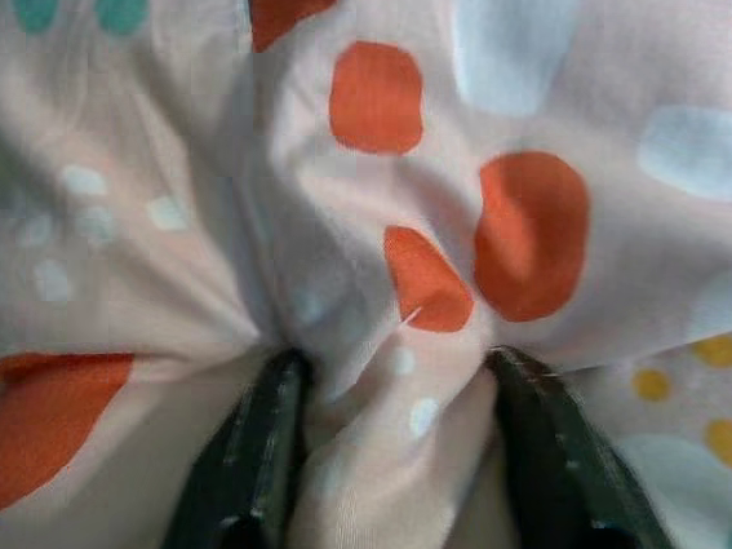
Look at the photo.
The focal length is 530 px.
Input: distance from camera to the spot at 178,149 in m? Digits only.
Output: 0.094
Input: How far is the spot at 557,485 from where the picture was taken in m? Digits only.
Output: 0.075
Input: What is the Euclidean distance between the spot at 455,411 and the spot at 557,485 in m? Digits only.
Output: 0.021
